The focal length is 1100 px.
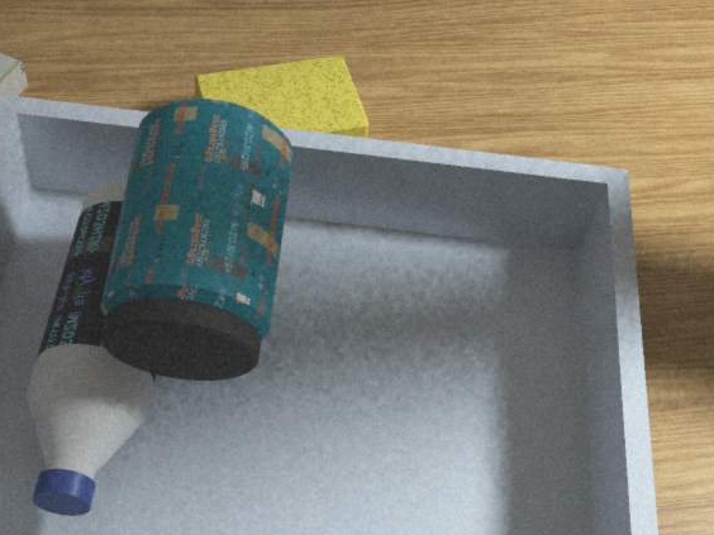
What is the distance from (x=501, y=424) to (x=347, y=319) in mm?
118

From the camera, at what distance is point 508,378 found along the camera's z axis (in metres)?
0.686

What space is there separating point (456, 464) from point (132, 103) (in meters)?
0.357

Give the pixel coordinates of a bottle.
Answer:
(81, 371)

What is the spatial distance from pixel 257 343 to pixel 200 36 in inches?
13.95

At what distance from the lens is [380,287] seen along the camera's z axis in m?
0.719

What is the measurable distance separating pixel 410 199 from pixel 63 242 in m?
0.227

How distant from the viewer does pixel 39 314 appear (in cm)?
68.7

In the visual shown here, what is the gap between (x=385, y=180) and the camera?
0.707 m

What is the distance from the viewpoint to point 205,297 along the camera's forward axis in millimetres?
551

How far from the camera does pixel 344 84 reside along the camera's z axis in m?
0.772

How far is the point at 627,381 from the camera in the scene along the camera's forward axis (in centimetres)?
60.7

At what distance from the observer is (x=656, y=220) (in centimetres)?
77.5

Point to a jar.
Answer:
(198, 242)

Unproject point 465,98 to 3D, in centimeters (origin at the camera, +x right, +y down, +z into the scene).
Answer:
(8.2, -12.9, 83.0)

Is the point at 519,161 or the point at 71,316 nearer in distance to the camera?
the point at 71,316

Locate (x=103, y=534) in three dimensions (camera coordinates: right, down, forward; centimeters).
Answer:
(-13.9, 14.6, 60.8)
